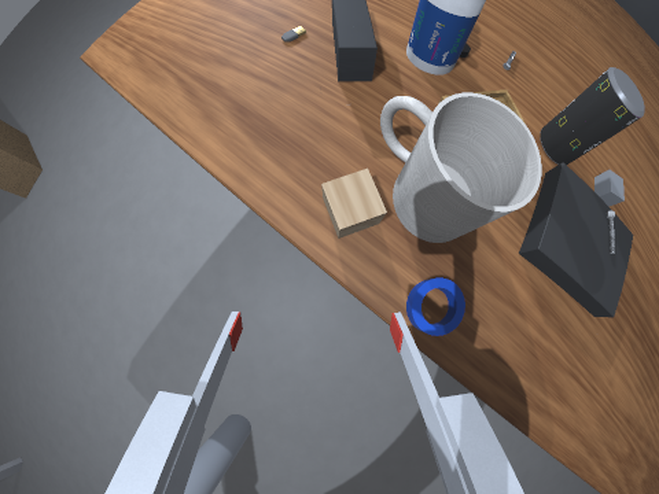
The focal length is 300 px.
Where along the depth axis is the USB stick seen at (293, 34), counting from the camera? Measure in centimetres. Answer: Depth: 28.9cm.
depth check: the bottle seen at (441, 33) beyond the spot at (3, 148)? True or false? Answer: False.
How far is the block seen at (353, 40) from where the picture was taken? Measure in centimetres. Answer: It's roughly 23.4cm from the lens.
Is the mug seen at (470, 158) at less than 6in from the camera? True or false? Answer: False.
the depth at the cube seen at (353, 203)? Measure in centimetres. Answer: Approximately 22.5cm.
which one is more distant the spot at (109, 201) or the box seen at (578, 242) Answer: Farther: the spot at (109, 201)
